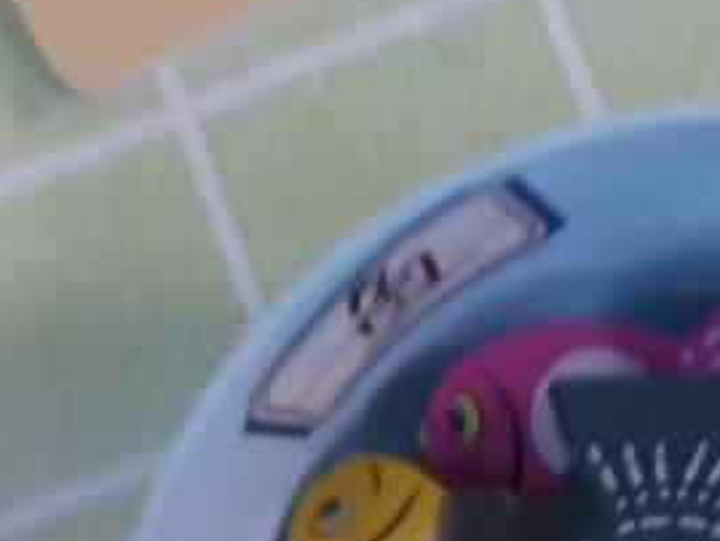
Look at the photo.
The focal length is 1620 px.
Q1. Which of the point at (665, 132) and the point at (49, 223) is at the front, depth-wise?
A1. point at (665, 132)

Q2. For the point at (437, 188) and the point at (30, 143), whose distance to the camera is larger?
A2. point at (30, 143)

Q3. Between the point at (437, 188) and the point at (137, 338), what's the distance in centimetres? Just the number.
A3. 6.3

